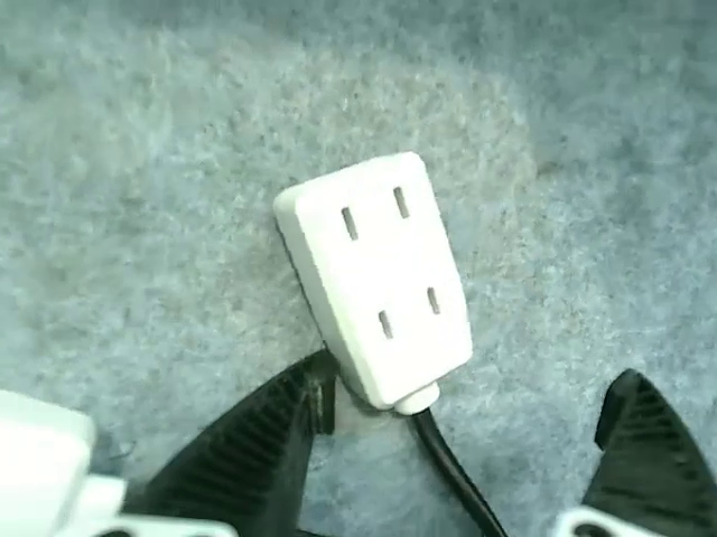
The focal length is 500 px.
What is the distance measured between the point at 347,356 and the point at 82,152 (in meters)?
0.070

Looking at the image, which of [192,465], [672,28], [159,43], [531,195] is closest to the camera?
[192,465]

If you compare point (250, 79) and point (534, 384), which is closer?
point (250, 79)

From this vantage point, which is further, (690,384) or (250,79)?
(690,384)

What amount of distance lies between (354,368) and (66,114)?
0.080 metres

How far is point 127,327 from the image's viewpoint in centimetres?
10.5

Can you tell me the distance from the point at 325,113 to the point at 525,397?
9.7 centimetres

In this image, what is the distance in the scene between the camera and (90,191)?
0.103m

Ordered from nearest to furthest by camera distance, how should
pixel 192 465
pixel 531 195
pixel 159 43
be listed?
pixel 192 465 → pixel 159 43 → pixel 531 195

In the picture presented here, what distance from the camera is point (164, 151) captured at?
0.109 meters

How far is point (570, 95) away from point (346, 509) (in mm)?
132

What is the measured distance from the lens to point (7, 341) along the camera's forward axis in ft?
0.318

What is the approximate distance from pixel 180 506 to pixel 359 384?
4.6 cm

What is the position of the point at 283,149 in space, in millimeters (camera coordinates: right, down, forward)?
(-20, -28, 119)

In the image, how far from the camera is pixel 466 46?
0.138m

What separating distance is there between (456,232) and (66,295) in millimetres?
92

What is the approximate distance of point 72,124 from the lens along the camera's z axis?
10.2 centimetres

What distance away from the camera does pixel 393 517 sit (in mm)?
130

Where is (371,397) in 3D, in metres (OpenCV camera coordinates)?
(0.000, 0.029, 0.114)

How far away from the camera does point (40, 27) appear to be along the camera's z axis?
101 mm

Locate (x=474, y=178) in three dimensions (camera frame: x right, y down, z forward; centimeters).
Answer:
(2.9, -2.5, 13.9)

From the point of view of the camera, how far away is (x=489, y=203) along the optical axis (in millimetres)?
141

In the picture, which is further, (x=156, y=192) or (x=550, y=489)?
(x=550, y=489)
